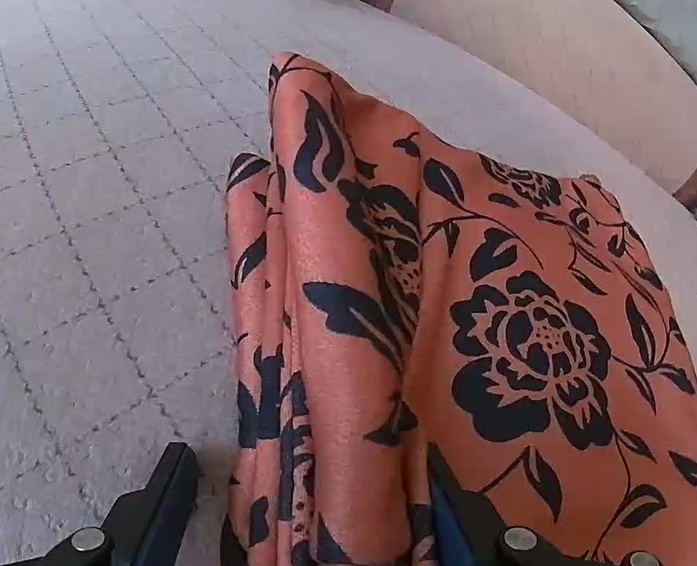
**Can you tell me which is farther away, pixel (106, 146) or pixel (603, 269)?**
Pixel (603, 269)

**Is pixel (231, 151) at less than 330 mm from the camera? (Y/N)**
Y

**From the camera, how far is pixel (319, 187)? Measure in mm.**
~113 mm

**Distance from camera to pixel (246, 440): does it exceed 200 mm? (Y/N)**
N

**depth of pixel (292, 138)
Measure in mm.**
~123 mm

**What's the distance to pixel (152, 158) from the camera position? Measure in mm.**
~162 mm

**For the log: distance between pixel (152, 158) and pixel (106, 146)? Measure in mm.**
~21 mm

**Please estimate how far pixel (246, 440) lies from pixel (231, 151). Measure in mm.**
~124 mm

